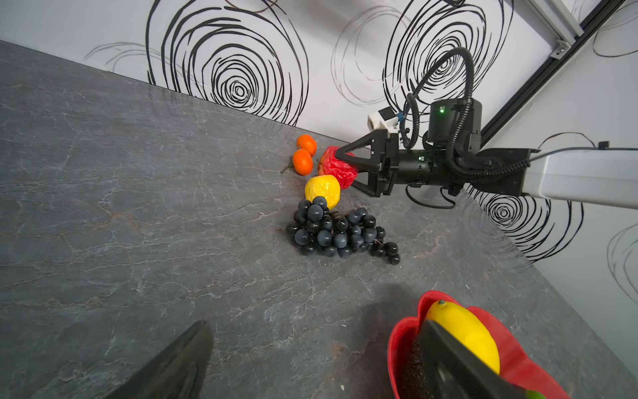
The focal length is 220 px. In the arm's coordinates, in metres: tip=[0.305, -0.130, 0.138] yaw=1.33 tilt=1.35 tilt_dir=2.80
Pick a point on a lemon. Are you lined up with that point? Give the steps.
Lemon: pixel (450, 315)
Going straight down, the gripper lands at: (245, 395)
Gap right in the image ≈ 0.182 m
Gap up in the image ≈ 0.063 m
Image right, in the arm's axes = (cos(yaw), sin(yaw)) = (cos(1.33), sin(1.33)) = (0.238, 0.971)
Image up, in the arm's axes = (-sin(yaw), cos(yaw)) = (-0.971, 0.238)
Move = gap right × image right + gap up × image up = 0.182 × (0.238, 0.971) + 0.063 × (-0.971, 0.238) = (-0.018, 0.192) m
Goal = tip + move = (0.305, -0.130) + (-0.018, 0.192) = (0.287, 0.062) m
Length of the move = √((-0.018)² + 0.192²) = 0.193 m
Lined up (within 0.02 m)? 0.193 ≥ 0.02, so no
